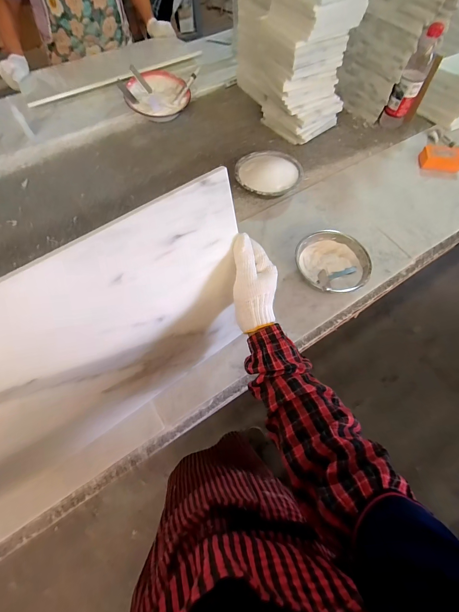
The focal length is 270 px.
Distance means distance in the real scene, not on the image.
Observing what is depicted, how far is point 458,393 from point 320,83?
4.713ft

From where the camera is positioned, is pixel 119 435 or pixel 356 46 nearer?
pixel 119 435

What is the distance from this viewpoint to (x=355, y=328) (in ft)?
4.330

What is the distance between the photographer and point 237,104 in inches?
35.03

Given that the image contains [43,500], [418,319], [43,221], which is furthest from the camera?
[418,319]

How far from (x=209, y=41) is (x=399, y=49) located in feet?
2.508

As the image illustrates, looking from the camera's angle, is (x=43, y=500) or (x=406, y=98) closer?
(x=43, y=500)

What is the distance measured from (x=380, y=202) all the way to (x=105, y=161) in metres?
0.740

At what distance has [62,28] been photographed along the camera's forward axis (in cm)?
95.5

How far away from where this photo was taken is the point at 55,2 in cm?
89.2

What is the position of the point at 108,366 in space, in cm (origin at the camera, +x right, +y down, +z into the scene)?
(-16.5, 8.3, 37.3)

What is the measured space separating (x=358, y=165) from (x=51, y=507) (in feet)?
3.165

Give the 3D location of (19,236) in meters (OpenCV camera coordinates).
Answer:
(-0.493, -0.164, 0.646)

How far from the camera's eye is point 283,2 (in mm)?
606

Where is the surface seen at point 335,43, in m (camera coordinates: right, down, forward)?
(0.247, -0.611, 0.640)

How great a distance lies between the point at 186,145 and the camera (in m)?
0.785

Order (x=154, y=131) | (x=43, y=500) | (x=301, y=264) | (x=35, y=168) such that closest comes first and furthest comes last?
1. (x=43, y=500)
2. (x=301, y=264)
3. (x=35, y=168)
4. (x=154, y=131)

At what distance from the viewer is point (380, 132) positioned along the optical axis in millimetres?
831

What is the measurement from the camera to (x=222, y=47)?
107.7cm

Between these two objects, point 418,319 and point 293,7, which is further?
point 418,319

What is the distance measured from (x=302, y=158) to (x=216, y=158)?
0.794 feet

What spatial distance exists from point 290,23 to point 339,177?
343 mm

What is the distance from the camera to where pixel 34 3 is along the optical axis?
934 millimetres
